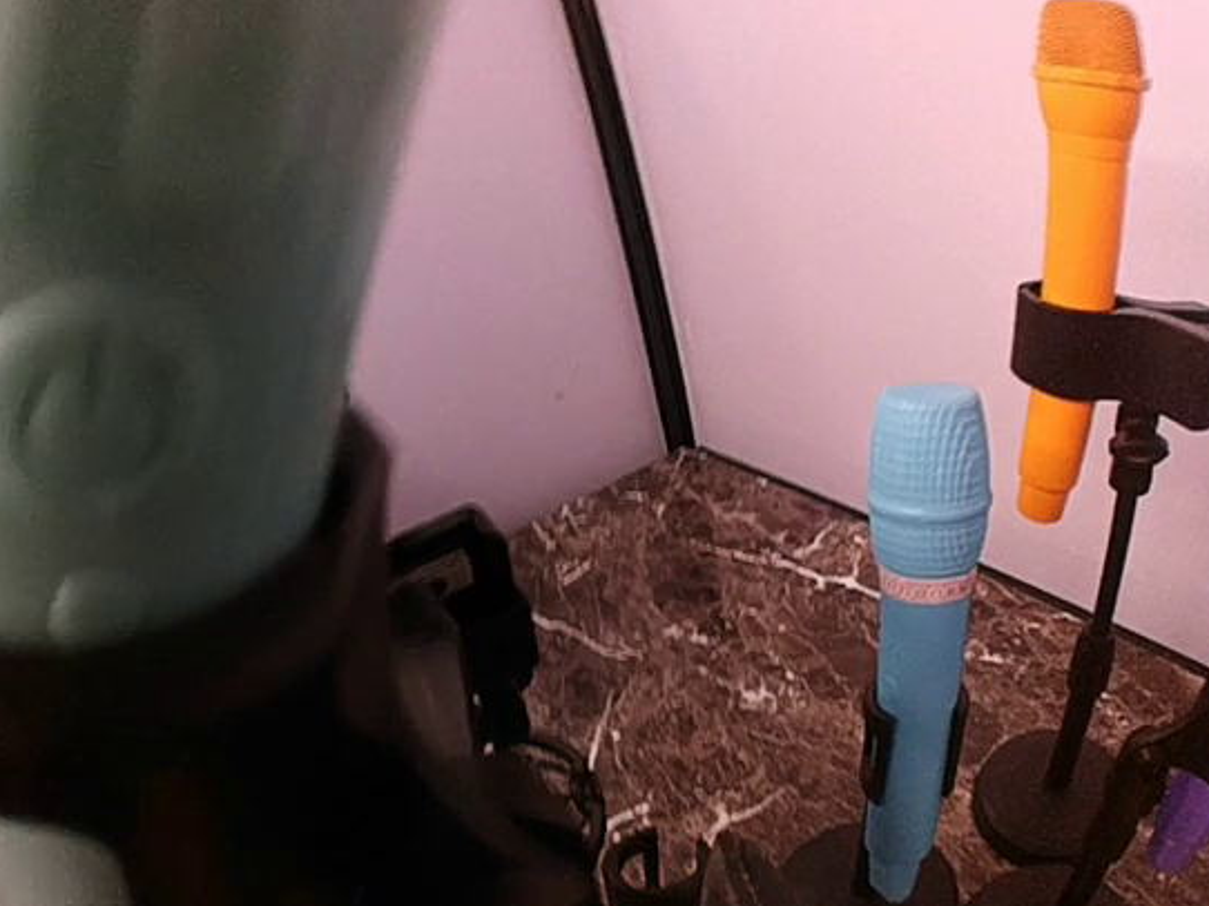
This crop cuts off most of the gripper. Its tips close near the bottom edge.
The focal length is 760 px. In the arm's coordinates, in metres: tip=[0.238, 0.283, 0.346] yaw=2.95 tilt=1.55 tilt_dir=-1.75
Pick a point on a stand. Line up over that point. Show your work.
Stand: pixel (1152, 358)
Going straight down, the gripper lands: below the image
Gap right in the image ≈ 0.245 m
Gap up in the image ≈ 0.180 m
Image right, in the arm's axes = (cos(yaw), sin(yaw)) = (cos(2.95), sin(2.95)) = (-0.982, 0.190)
Image up, in the arm's axes = (-sin(yaw), cos(yaw)) = (-0.190, -0.982)
Move = gap right × image right + gap up × image up = 0.245 × (-0.982, 0.190) + 0.180 × (-0.190, -0.982) = (-0.275, -0.130) m
Goal = tip + move = (0.238, 0.283) + (-0.275, -0.130) = (-0.037, 0.153) m
Distance to move = √((-0.275)² + (-0.130)²) = 0.304 m
Lined up to begin with (within 0.02 m)? 0.304 ≥ 0.02, so no
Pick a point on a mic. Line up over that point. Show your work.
Mic: pixel (929, 492)
Going straight down, the gripper lands: below the image
Gap right in the image ≈ 0.116 m
Gap up in the image ≈ 0.141 m
Image right, in the arm's axes = (cos(yaw), sin(yaw)) = (cos(2.95), sin(2.95)) = (-0.982, 0.190)
Image up, in the arm's axes = (-sin(yaw), cos(yaw)) = (-0.190, -0.982)
Move = gap right × image right + gap up × image up = 0.116 × (-0.982, 0.190) + 0.141 × (-0.190, -0.982) = (-0.141, -0.116) m
Goal = tip + move = (0.238, 0.283) + (-0.141, -0.116) = (0.097, 0.167) m
Distance to move = √((-0.141)² + (-0.116)²) = 0.183 m
Lined up to begin with (within 0.02 m)? 0.183 ≥ 0.02, so no
